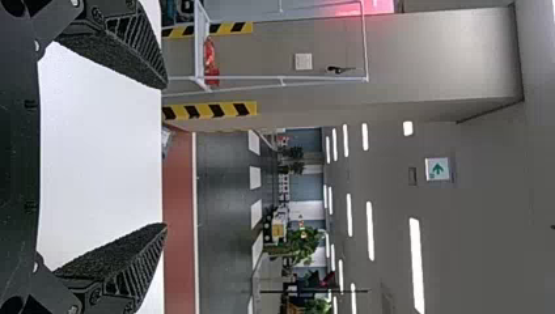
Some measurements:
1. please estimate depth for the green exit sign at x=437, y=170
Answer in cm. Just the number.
289.1
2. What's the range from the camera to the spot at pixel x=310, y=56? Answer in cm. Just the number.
210.1
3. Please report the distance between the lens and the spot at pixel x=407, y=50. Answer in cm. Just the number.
205.1
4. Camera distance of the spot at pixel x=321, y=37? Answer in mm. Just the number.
2112
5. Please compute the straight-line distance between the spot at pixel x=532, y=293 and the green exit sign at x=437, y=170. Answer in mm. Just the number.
1230
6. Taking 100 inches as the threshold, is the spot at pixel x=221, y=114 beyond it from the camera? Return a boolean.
False
